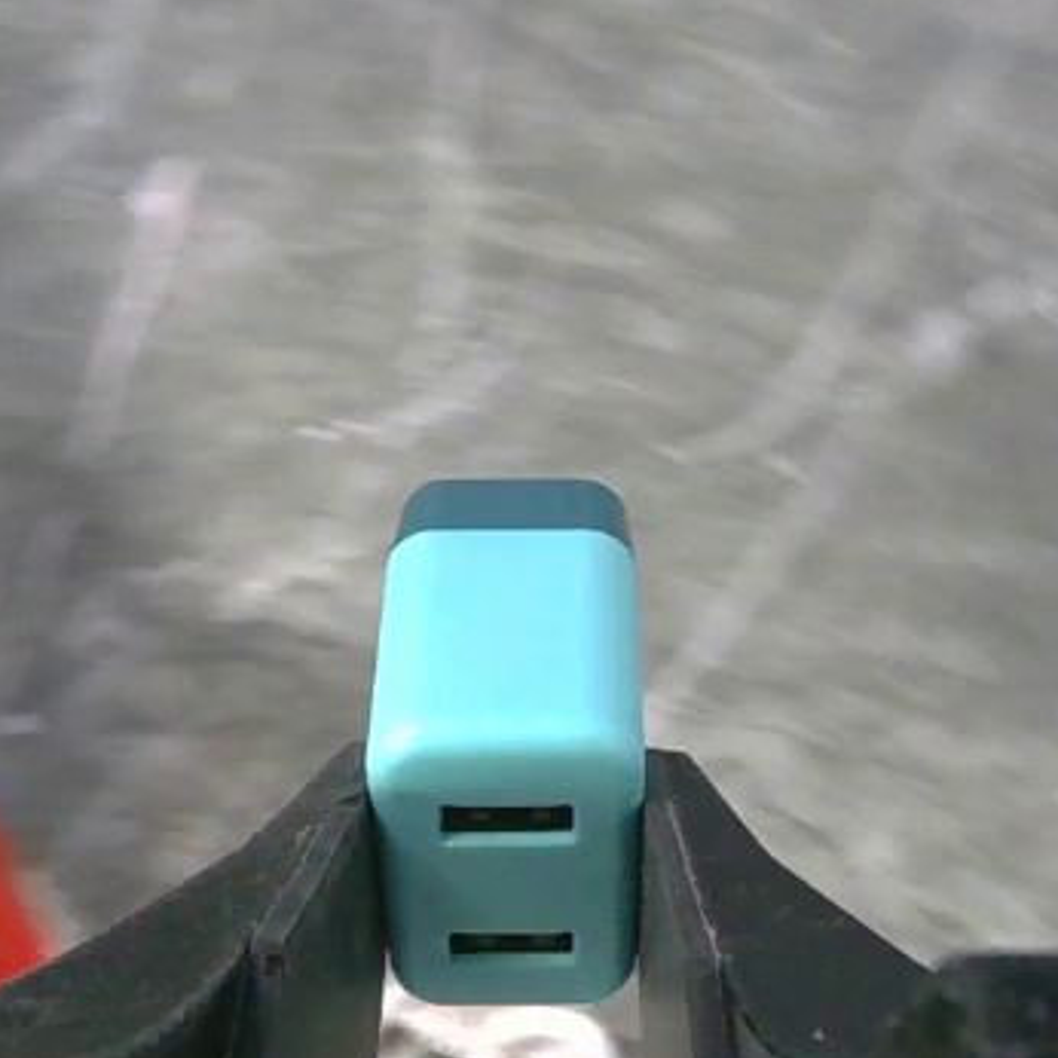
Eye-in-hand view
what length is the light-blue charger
About 2.1 inches
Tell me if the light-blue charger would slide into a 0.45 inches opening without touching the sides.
No
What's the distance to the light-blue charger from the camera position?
About 4.7 inches
